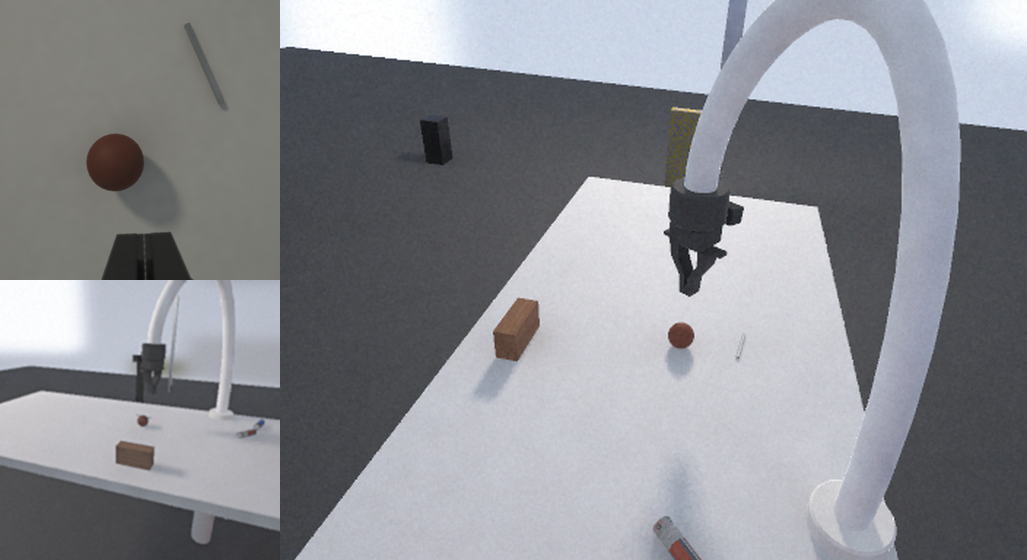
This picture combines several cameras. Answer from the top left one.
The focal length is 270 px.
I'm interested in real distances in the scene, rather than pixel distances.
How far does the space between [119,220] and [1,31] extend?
0.545 ft

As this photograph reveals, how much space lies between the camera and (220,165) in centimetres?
21.1

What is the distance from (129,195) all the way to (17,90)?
0.116m

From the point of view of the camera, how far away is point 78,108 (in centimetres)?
20.4

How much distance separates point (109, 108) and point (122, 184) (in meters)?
0.061

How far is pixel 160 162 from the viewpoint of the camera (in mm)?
210

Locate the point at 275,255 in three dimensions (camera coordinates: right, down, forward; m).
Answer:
(0.109, 0.093, 0.219)

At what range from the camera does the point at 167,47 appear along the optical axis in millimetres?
201

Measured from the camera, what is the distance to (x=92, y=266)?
217mm

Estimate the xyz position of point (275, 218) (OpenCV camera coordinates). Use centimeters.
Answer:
(10.7, 6.2, 21.6)

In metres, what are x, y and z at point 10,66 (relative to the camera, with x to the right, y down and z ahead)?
(-0.096, -0.054, 0.200)

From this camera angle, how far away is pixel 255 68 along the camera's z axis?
204mm

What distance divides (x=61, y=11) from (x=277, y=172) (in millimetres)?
203

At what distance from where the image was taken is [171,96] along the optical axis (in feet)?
0.671

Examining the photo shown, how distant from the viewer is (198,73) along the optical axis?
8.00 inches

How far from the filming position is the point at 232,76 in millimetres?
204
